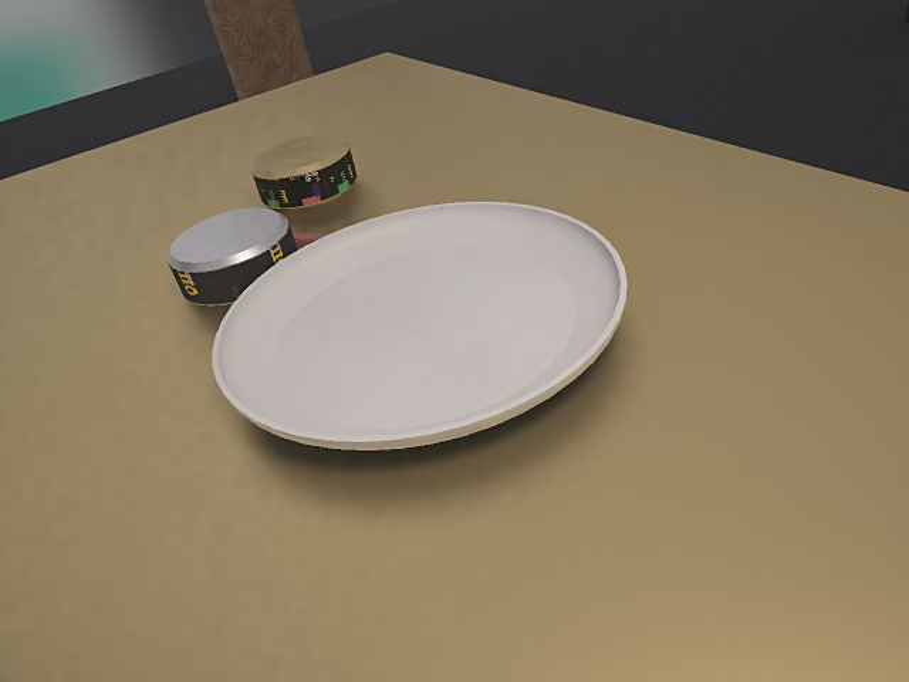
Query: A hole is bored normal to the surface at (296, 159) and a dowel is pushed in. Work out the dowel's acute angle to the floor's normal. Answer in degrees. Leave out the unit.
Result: 0
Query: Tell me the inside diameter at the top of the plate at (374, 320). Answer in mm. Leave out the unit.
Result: 224
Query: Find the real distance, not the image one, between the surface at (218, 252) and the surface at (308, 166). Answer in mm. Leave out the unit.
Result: 136
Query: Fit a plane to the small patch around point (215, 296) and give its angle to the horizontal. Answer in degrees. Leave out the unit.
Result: 90
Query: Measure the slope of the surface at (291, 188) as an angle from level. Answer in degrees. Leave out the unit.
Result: 90
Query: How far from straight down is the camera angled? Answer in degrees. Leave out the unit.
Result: 55
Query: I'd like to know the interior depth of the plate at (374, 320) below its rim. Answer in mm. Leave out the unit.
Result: 19
